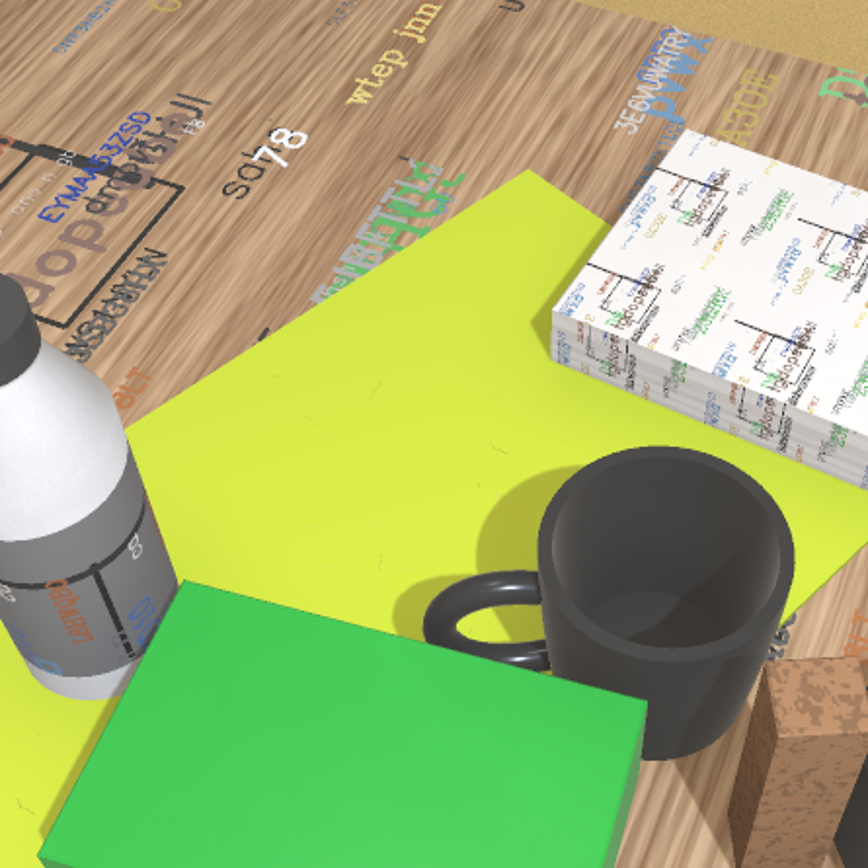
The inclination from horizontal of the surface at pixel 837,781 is 90°.
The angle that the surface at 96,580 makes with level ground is 90°.
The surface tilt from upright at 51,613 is 0°.
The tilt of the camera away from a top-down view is 38°.
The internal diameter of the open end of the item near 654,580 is 6.5 cm.
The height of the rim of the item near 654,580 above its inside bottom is 6.7 cm.
